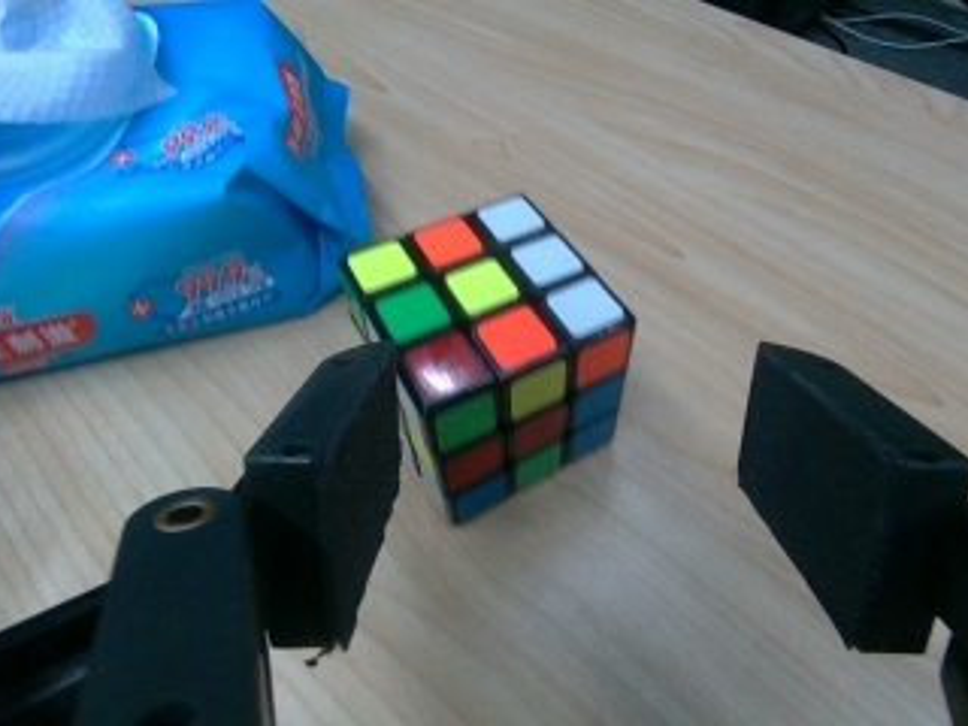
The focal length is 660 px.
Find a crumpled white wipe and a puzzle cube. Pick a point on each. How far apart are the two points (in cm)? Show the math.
Crumpled white wipe: at (16, 77), depth ≈ 19.1 cm
Puzzle cube: at (503, 343), depth ≈ 15.2 cm
Difference in the image plane ≈ 16.4 cm
Depth difference = 19.1 − 15.2 = 3.9 cm
Distance = √(difference in the image plane² + depth difference²) = √(16.4² + 3.9²) = 16.9 cm
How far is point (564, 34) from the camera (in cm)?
36.5
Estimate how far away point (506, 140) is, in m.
0.301
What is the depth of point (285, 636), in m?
0.074
